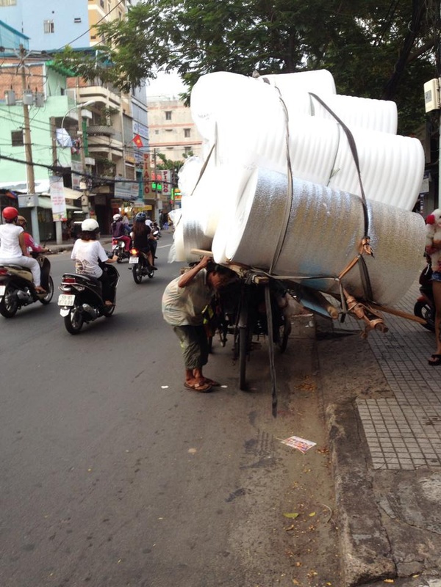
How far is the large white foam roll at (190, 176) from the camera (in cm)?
577.3
